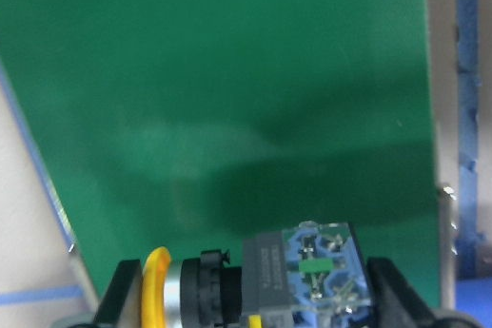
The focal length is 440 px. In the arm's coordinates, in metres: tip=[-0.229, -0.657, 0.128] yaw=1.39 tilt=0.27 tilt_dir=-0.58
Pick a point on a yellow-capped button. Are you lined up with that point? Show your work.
Yellow-capped button: at (290, 269)
Spot straight below the gripper: (251, 276)
Gap right in the image: about 0.013 m
Gap up in the image: about 0.015 m
Image right, in the arm's axes = (cos(yaw), sin(yaw)) = (cos(1.39), sin(1.39)) = (0.180, 0.984)
Image up, in the arm's axes = (-sin(yaw), cos(yaw)) = (-0.984, 0.180)
Move = gap right * image right + gap up * image up = 0.013 * (0.180, 0.984) + 0.015 * (-0.984, 0.180) = (-0.012, 0.015) m
New position = tip + move = (-0.229, -0.657) + (-0.012, 0.015) = (-0.241, -0.642) m
Distance to move = sqrt((-0.012)^2 + 0.015^2) = 0.019 m
Lined up (within 0.02 m)? 0.019 < 0.02, so yes
